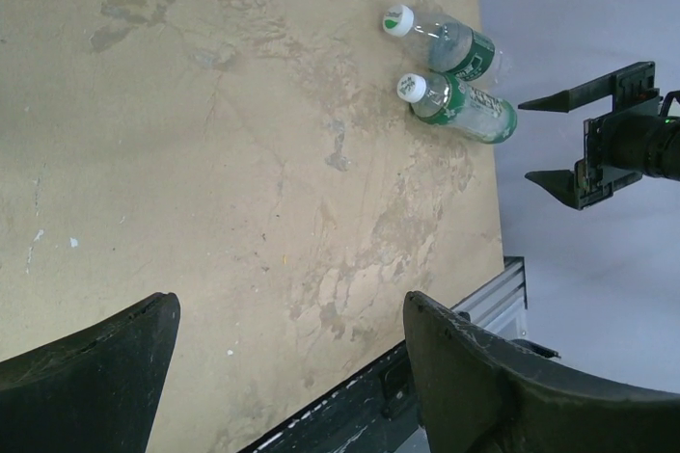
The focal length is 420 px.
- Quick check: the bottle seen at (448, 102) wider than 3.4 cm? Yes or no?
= Yes.
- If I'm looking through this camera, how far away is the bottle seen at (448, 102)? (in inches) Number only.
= 19.3
